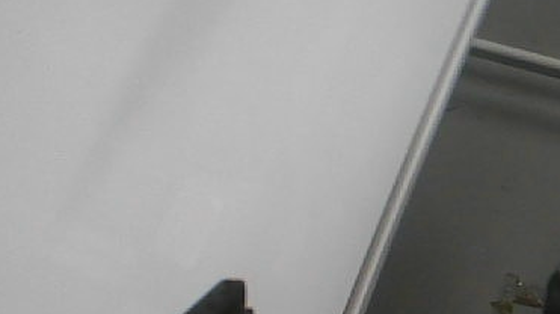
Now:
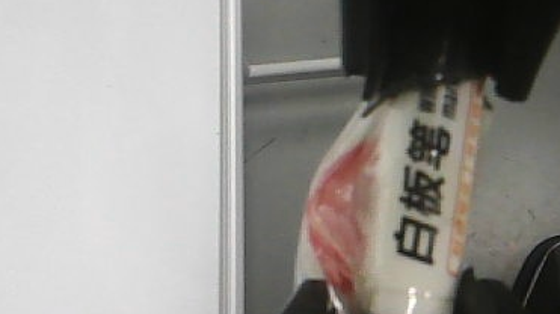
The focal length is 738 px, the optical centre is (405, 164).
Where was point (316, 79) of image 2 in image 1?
[516, 68]
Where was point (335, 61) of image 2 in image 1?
[539, 57]
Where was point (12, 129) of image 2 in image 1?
out of view
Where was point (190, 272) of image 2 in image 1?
[407, 92]
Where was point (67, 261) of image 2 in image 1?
[339, 29]
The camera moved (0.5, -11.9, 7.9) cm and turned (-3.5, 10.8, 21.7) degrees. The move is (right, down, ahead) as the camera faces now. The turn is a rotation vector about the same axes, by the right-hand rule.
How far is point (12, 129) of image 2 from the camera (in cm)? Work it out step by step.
In image 1: out of view, so can't triangulate
Depth ≈ 34.7 cm
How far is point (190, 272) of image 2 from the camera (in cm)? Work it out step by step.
In image 1: (407, 92)
Lens distortion: small
Without the rotation = (407, 92) rotated by (3.5, -10.8, -21.7) degrees = (233, 76)
Shift in y = 76 − 272 = -196 px
Pixels from centre = 76 − 164 = -88 px
Depth = (focal length × move down − pixels from centre × move ahead) / shift = (738 × (-11.9) − (-88) × 7.9) / (-196) = (-8782.2 − (-695.2)) / (-196) = -8087 / (-196) = 41.3 cm
